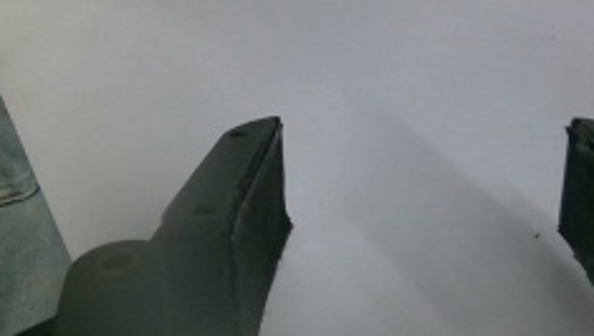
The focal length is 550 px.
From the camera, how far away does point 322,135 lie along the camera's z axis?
15.2 centimetres

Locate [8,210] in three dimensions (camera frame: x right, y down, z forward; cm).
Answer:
(-12.8, 1.8, 26.9)

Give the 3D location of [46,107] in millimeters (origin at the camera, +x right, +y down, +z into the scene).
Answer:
(-81, -20, 191)

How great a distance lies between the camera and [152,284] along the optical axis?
0.210 feet

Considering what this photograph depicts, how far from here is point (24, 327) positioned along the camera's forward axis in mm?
237

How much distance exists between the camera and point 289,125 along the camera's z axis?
15.7 cm

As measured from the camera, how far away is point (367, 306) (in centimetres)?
12.9

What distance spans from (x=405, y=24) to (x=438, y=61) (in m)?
0.017

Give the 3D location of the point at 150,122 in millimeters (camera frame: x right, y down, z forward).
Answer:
(-44, -14, 174)

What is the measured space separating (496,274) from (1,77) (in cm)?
17.9

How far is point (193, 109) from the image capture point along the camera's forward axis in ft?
0.559

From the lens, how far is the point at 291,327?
0.438 ft

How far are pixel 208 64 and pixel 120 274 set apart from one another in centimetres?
11.9

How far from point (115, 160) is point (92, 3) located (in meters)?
0.070

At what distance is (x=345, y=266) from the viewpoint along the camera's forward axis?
0.443ft

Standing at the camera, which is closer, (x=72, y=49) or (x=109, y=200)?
(x=109, y=200)

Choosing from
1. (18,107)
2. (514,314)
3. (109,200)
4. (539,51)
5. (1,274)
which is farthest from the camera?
(1,274)

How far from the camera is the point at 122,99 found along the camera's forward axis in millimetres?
182

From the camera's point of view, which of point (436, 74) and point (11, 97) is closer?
point (436, 74)

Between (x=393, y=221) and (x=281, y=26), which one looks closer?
(x=393, y=221)

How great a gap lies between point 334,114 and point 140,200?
60mm

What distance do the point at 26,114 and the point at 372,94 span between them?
0.117 metres

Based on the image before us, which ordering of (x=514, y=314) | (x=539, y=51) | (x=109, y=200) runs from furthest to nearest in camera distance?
(x=109, y=200) > (x=539, y=51) > (x=514, y=314)
